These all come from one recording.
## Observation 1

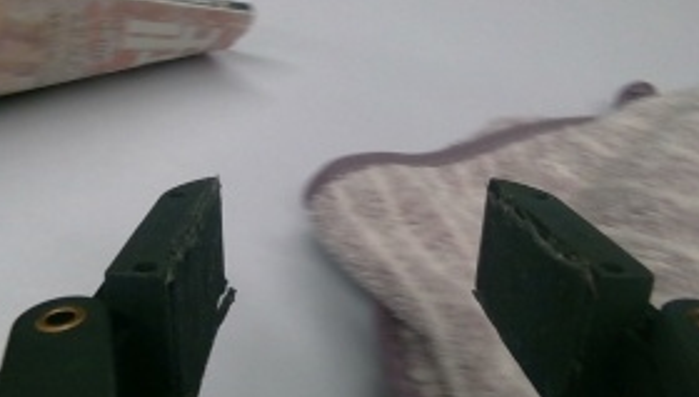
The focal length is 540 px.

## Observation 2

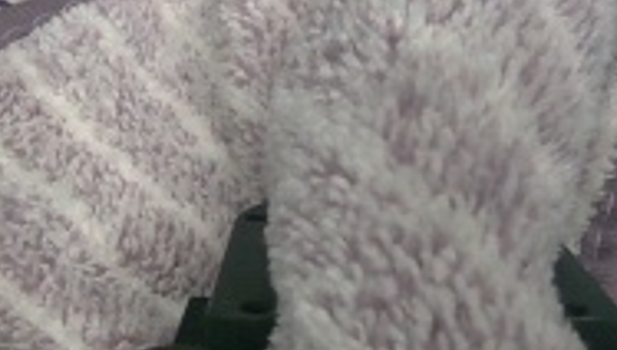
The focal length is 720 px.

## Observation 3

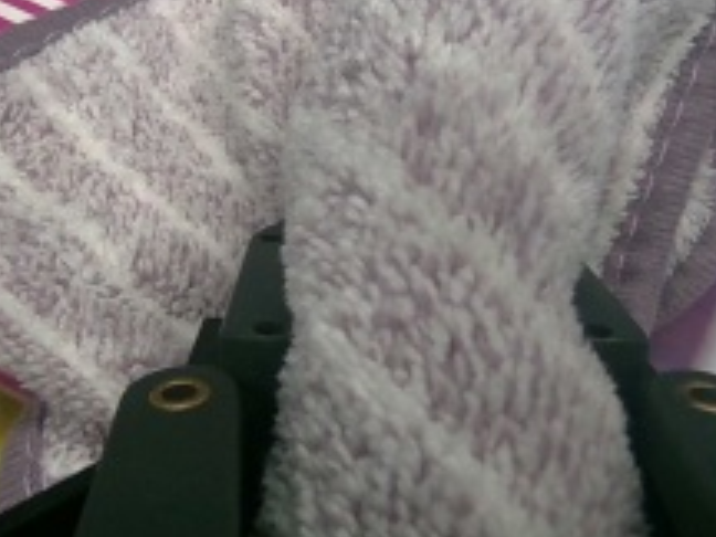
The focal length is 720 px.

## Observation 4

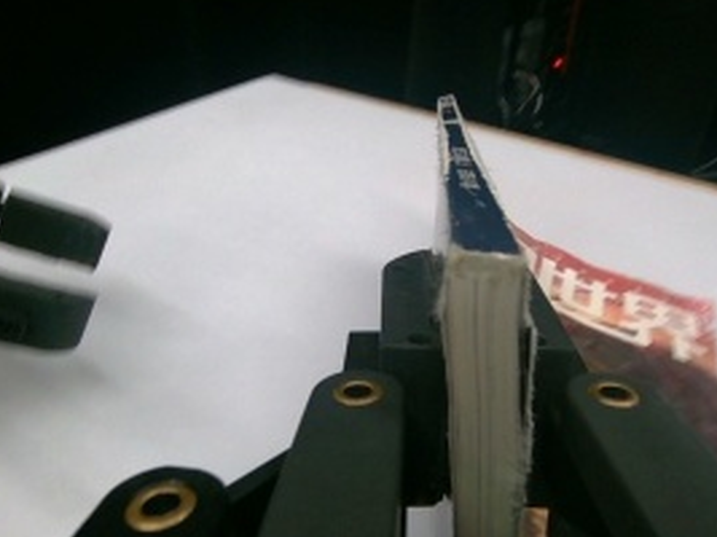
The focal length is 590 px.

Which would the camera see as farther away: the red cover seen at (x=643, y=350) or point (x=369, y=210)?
point (x=369, y=210)
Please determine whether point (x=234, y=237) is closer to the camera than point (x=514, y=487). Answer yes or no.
no
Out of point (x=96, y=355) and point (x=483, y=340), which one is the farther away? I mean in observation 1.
point (x=483, y=340)
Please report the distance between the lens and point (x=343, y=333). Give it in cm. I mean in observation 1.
16.5cm
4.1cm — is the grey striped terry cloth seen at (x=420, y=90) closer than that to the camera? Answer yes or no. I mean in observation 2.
no
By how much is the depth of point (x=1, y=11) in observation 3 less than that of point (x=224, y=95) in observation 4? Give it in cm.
44.3cm
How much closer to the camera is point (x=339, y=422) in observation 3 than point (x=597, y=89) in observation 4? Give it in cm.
168.1cm
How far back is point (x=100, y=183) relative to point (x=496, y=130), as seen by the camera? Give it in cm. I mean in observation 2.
2.0cm
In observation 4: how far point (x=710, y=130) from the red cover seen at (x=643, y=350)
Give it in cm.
149.7cm
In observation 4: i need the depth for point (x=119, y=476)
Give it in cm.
22.5cm
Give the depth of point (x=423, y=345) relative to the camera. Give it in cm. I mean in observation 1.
15.1cm
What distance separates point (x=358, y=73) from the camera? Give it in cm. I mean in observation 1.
25.7cm
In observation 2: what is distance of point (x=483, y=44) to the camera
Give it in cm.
7.8cm
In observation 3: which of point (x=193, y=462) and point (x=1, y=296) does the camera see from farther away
point (x=1, y=296)
